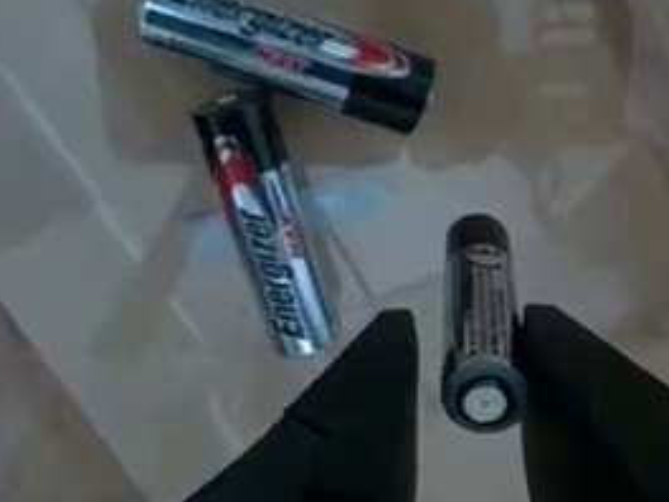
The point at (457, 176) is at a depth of 15.5 cm.
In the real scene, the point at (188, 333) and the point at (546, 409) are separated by 9.7 cm, point to point.
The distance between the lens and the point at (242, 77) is 13.6 cm.
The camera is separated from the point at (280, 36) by 13.3 cm.
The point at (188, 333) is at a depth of 16.8 cm.
